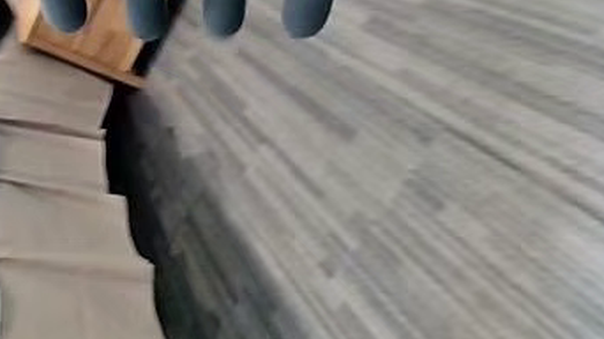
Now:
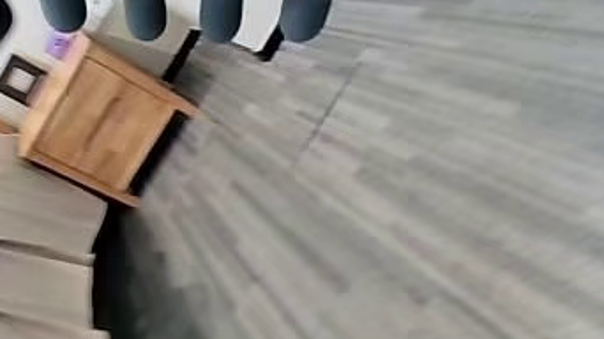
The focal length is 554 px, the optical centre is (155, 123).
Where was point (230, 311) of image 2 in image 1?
[240, 172]
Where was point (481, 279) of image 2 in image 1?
[486, 110]
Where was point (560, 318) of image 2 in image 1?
[564, 137]
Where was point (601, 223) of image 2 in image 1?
out of view
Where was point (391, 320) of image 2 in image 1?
[396, 159]
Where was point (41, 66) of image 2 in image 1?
out of view
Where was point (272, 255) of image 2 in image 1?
[280, 113]
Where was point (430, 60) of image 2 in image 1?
out of view
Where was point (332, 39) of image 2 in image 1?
out of view
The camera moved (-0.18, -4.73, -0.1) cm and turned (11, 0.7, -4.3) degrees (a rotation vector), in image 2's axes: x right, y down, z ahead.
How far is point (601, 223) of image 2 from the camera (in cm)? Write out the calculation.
Match in image 1: out of view, so can't triangulate
Depth by eye: about 64.8 cm
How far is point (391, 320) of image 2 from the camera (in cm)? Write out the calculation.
Match in image 1: (396, 159)
Lens distortion: small
With the camera's turn undone = (396, 159) rotated by (-11, -0.7, 4.3) degrees = (389, 287)
Disparity in y = 287 - 320 = -33 px
Pixels from centre = 287 - 123 = 164 px
Depth = (focal length * move down - pixels from centre * move ahead) / disparity = (554 * (-4.73) - 164 * (-0.1)) / (-33) = (-2620.42 - (-16.4)) / (-33) = -2604.02 / (-33) = 78.9 cm
